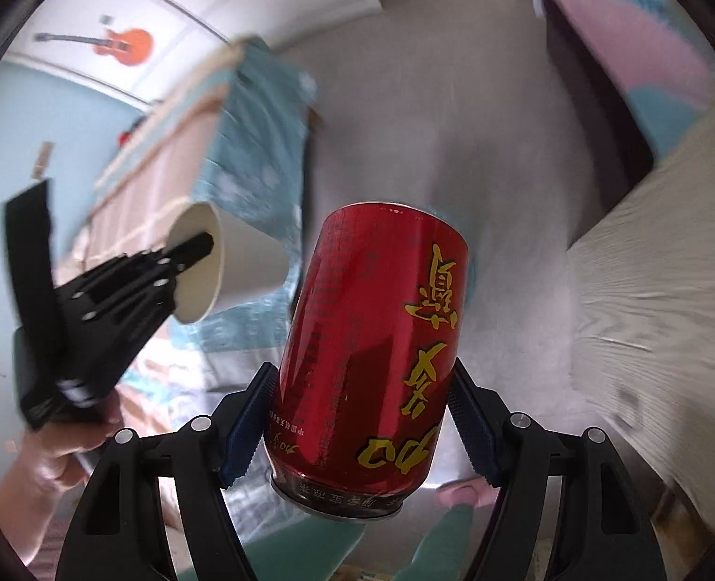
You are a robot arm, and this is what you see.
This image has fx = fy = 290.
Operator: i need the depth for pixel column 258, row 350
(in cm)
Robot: The camera is 65.9 cm from pixel column 258, row 350.
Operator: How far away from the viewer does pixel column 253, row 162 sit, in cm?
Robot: The camera is 64.4 cm from pixel column 253, row 162.
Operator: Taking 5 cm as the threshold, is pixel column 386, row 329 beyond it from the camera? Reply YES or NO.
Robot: YES
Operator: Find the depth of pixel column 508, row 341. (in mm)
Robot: Its depth is about 630 mm.
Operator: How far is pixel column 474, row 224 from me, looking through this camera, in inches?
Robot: Close to 26.6 in.
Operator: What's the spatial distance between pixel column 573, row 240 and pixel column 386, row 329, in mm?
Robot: Estimated: 728 mm.
